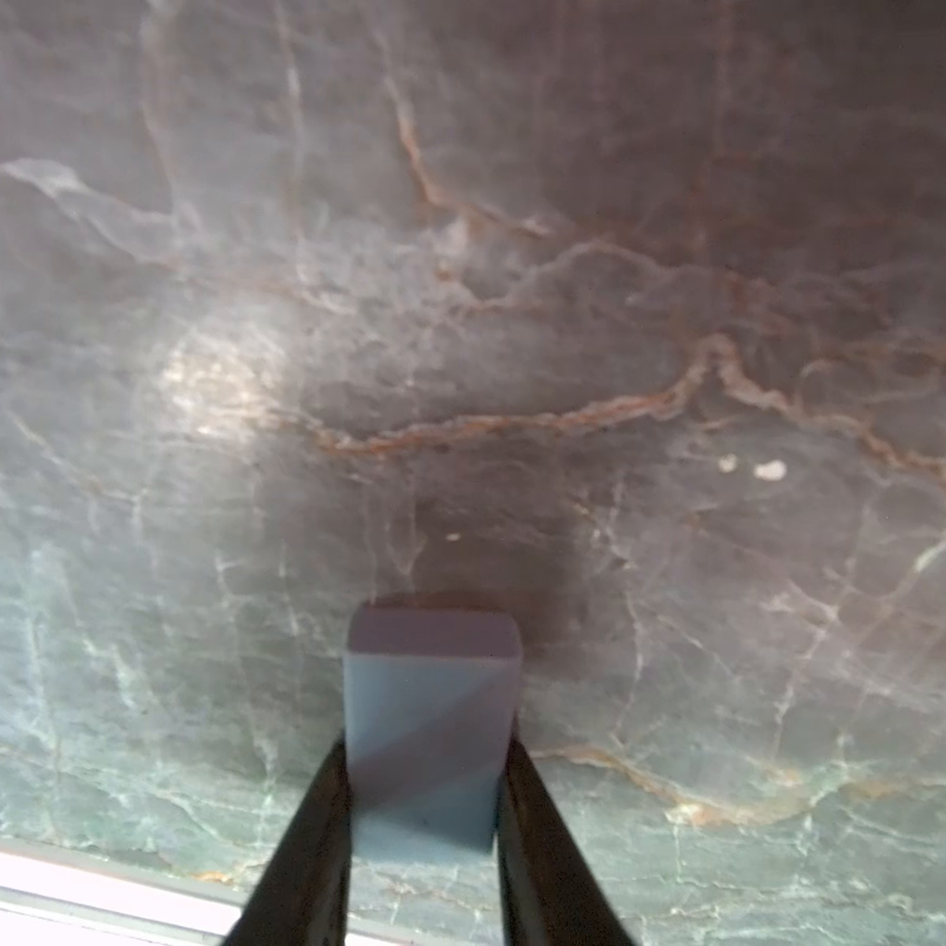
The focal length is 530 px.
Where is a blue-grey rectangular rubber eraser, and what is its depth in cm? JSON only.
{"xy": [432, 664], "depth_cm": 7.6}
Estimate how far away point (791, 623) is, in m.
0.083
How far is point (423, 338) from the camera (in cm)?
6.4
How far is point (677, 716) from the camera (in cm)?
9.1
